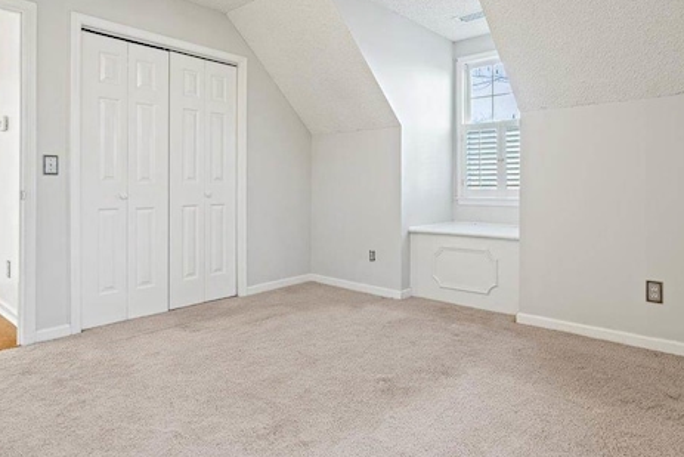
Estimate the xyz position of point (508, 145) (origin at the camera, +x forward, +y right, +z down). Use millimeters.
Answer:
(4331, 1584, -787)

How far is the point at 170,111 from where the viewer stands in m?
3.65

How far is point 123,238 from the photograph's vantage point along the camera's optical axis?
11.4ft

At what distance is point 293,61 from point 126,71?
1354 mm

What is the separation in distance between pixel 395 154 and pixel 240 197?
142 centimetres

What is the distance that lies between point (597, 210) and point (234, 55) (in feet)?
10.2

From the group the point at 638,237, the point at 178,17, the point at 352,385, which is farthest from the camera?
the point at 178,17

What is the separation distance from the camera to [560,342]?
2.91 metres

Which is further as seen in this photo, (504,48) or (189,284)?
(189,284)

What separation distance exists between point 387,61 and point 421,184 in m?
1.14

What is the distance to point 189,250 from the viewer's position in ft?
12.8

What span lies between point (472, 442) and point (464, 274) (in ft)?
6.87

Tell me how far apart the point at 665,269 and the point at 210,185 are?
3318mm

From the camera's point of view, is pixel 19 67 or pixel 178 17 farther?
pixel 178 17

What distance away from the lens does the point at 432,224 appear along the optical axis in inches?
174

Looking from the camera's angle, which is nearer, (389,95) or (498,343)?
(498,343)

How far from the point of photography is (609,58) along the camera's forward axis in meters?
2.60

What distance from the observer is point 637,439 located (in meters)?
1.78

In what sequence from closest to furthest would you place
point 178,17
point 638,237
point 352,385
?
point 352,385
point 638,237
point 178,17

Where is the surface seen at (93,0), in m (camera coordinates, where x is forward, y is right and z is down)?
(3.18, -1.69, -1.56)

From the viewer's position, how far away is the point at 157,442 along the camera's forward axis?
1.85 metres

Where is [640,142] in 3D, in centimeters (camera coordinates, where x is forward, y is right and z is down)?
(274, 181, -52)

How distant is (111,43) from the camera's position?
3311 mm
